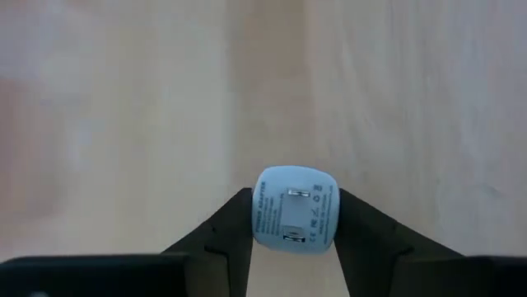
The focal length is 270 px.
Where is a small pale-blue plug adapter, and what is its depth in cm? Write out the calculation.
Pixel: (296, 207)
Edge pixels: (252, 205), (338, 213)
Span in pixels = sqrt((338 - 252)**2 + (213 - 205)**2) = 86 px
Physical span ~ 2.9 cm
Distance from the camera = focal length * physical span / span in pixels = 270 * 2.9 / 86 = 9.1 cm
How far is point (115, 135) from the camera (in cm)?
16.1
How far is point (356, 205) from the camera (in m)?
0.087
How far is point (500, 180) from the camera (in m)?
0.123
